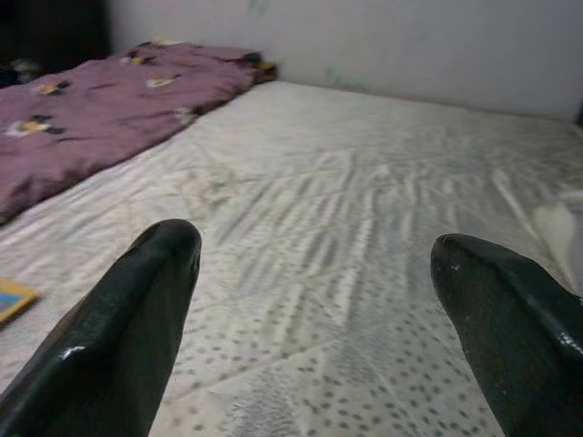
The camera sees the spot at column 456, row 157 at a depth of 92.1 cm.
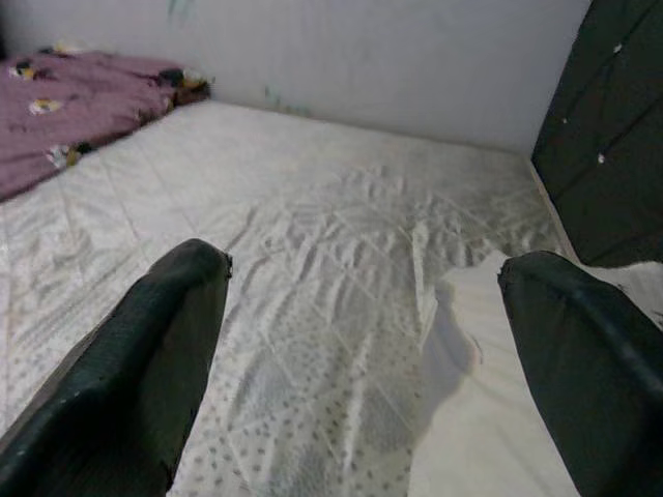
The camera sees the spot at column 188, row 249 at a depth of 8.7 cm.
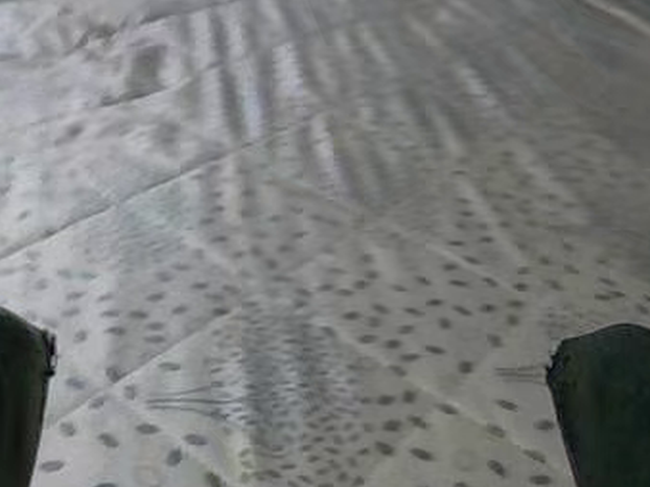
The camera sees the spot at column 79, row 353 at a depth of 32.3 cm.
